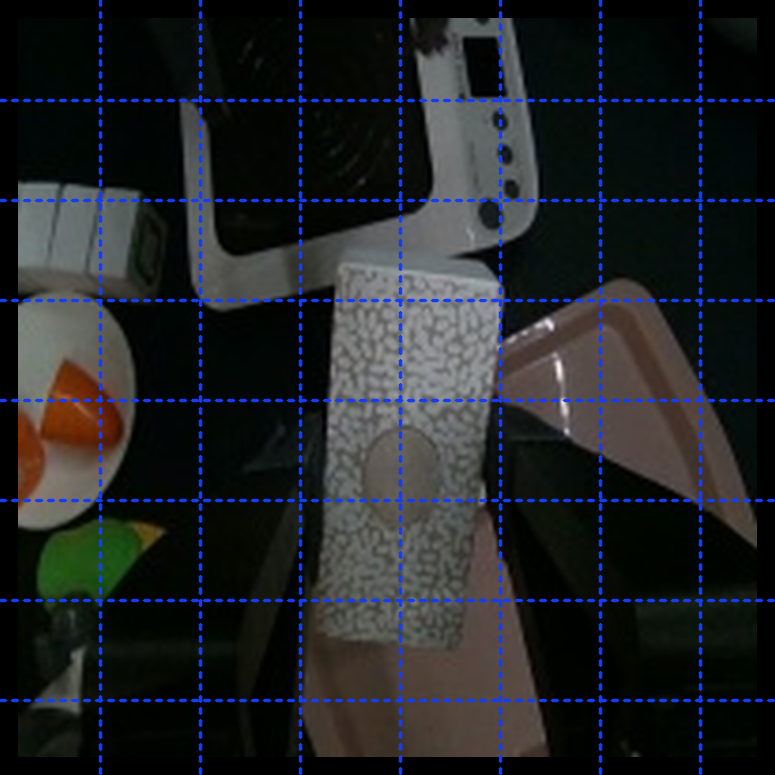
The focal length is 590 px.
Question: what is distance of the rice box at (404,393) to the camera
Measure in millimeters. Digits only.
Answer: 127

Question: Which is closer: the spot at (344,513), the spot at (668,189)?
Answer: spot at (344,513)

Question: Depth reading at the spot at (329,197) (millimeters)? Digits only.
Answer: 340

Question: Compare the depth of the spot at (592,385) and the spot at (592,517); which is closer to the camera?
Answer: spot at (592,517)

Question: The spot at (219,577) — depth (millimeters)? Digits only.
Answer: 81

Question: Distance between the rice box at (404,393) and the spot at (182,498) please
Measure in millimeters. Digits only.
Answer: 244

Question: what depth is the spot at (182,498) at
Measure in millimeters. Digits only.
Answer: 335

